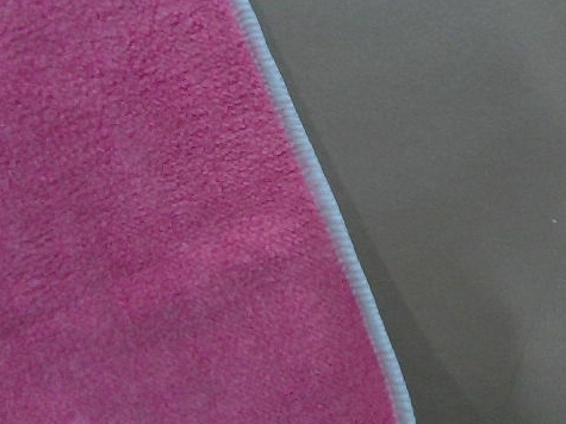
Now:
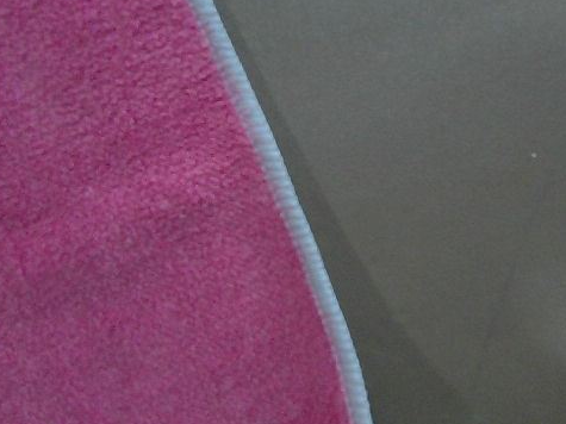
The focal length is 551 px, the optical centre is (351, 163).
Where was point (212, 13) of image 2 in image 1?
[287, 101]
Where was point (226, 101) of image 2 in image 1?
[298, 174]
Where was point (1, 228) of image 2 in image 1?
[111, 275]
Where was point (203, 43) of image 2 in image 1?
[279, 125]
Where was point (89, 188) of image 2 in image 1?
[184, 244]
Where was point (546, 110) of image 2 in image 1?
[565, 184]
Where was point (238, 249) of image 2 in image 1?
[307, 296]
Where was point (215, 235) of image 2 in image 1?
[287, 284]
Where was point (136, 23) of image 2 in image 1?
[224, 108]
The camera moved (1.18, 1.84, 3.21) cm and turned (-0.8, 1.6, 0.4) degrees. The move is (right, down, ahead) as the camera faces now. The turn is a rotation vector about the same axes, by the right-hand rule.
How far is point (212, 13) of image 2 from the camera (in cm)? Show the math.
In image 1: (287, 101)
Lens distortion: small
Without the rotation = (287, 101) rotated by (0.8, -1.6, -0.4) degrees = (271, 93)
Parallax in y = 93 − 13 = 80 px
Pixels from centre = 93 − 163 = -70 px
Depth = (focal length × move down − pixels from centre × move ahead) ÷ parallax = (551 × 1.84 − (-70) × 3.21) ÷ 80 = (1013.84 − (-224.7)) ÷ 80 = 1238.54 ÷ 80 = 15.5 cm
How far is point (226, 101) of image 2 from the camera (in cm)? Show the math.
In image 1: (298, 174)
Lens distortion: small
Without the rotation = (298, 174) rotated by (0.8, -1.6, -0.4) degrees = (282, 167)
Parallax in y = 167 − 101 = 66 px
Pixels from centre = 167 − 163 = 4 px
Depth = (focal length × move down − pixels from centre × move ahead) ÷ parallax = (551 × 1.84 − 4 × 3.21) ÷ 66 = (1013.84 − 12.84) ÷ 66 = 1001 ÷ 66 = 15.2 cm
